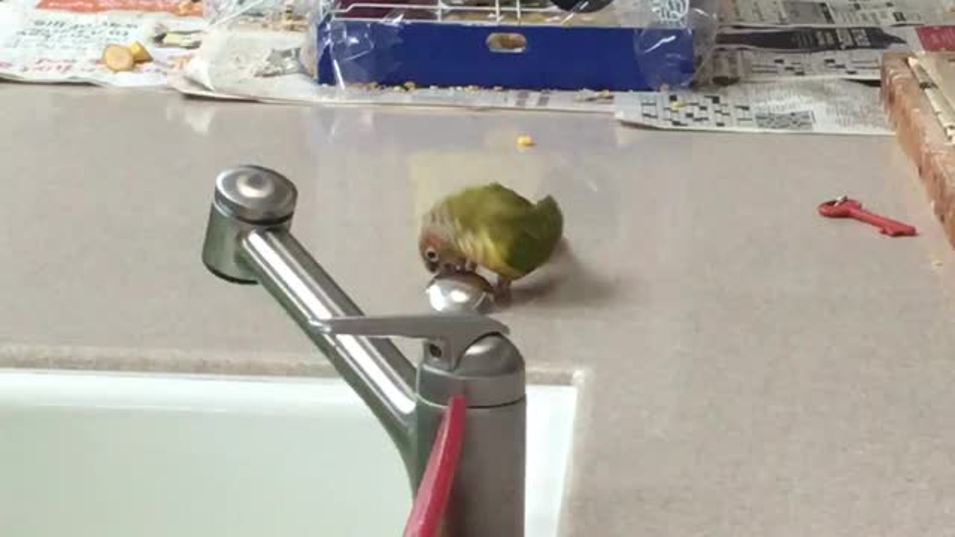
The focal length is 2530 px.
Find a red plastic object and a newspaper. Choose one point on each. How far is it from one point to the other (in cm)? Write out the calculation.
Red plastic object: pixel (864, 217), depth ≈ 180.9 cm
Newspaper: pixel (254, 46), depth ≈ 215.1 cm
Difference across the image ≈ 49.0 cm
Depth difference = 215.1 − 180.9 = 34.2 cm
Distance = √(difference across the image² + depth difference²) = √(49.0² + 34.2²) = 59.8 cm
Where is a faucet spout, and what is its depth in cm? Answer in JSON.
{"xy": [302, 288], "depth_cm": 138.8}
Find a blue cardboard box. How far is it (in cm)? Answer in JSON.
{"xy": [503, 66], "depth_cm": 207.2}
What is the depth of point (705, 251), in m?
1.762
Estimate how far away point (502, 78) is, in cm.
207.5
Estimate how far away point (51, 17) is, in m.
2.214
